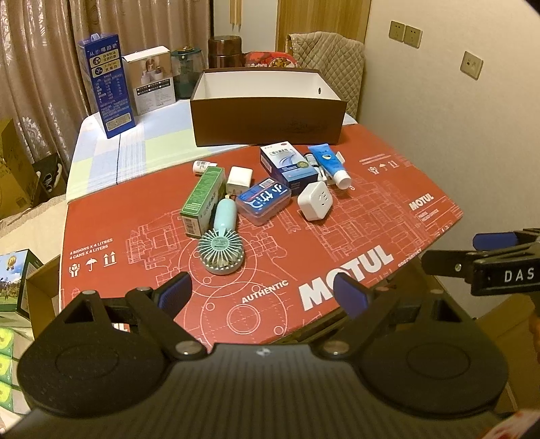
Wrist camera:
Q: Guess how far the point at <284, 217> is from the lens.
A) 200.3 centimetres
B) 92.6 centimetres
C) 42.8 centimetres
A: C) 42.8 centimetres
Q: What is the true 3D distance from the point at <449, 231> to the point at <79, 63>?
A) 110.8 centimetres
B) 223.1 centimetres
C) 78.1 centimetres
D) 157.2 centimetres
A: B) 223.1 centimetres
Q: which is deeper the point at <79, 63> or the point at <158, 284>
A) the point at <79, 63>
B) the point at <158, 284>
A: A) the point at <79, 63>
